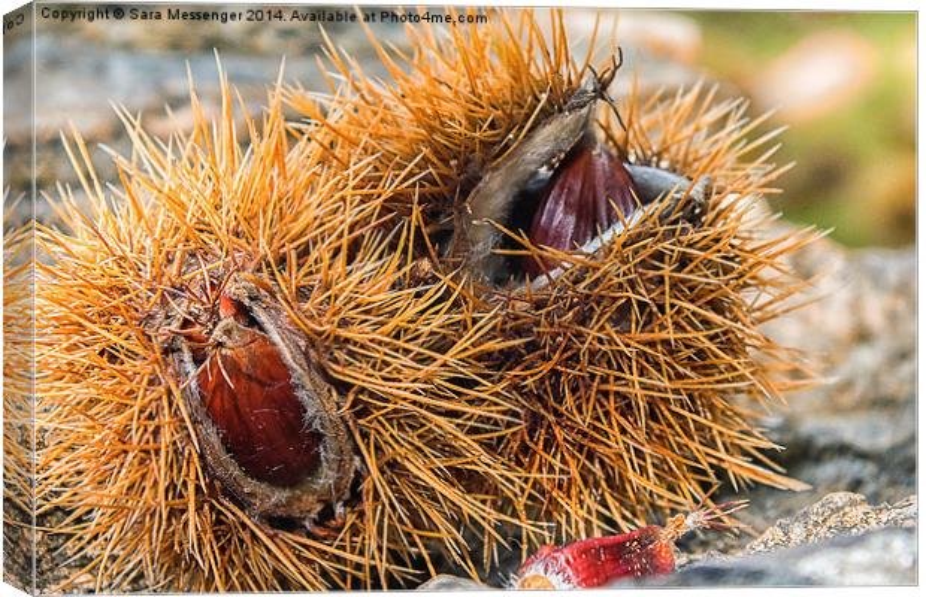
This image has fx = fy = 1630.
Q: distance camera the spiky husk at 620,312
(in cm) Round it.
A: About 22 cm.
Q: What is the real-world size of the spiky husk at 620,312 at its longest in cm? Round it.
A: About 8 cm.
